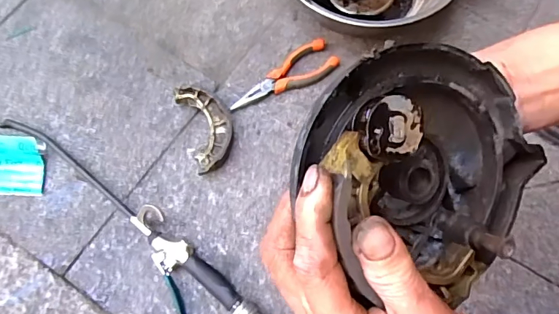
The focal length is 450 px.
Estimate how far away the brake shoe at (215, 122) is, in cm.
56.3
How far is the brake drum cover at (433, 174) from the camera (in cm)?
25.2
